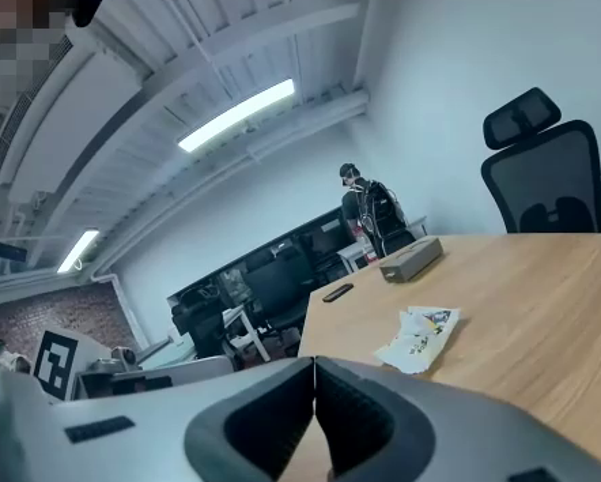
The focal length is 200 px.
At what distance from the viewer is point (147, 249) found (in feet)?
11.10

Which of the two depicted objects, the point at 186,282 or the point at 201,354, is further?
the point at 186,282

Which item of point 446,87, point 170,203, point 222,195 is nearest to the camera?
point 446,87

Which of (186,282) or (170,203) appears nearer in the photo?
(170,203)

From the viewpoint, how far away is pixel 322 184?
314.3 cm

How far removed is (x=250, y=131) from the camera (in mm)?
2269

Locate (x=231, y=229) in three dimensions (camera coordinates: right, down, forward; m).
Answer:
(-1.105, -0.194, 3.256)

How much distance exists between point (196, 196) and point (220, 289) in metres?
1.57

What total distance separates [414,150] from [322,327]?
7.350 feet

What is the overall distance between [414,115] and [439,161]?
0.53 m

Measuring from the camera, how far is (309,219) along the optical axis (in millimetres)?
3172

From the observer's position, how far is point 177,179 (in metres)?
3.06

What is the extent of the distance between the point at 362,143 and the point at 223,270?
2.96 meters

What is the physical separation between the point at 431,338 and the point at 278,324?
5.842 feet

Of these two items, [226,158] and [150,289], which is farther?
[150,289]

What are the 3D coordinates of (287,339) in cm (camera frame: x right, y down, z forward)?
(-18.7, 132.4, 258.2)

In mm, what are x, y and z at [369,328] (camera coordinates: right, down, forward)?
(176, 225, 482)

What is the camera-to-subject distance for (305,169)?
316.7 centimetres

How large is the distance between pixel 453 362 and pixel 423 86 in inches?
82.31

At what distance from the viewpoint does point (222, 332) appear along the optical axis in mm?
1611

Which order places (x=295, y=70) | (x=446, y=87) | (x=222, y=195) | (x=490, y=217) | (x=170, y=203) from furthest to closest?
(x=222, y=195) > (x=170, y=203) > (x=295, y=70) > (x=490, y=217) > (x=446, y=87)

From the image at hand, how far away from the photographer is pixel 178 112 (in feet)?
6.57

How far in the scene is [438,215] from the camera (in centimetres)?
208.8
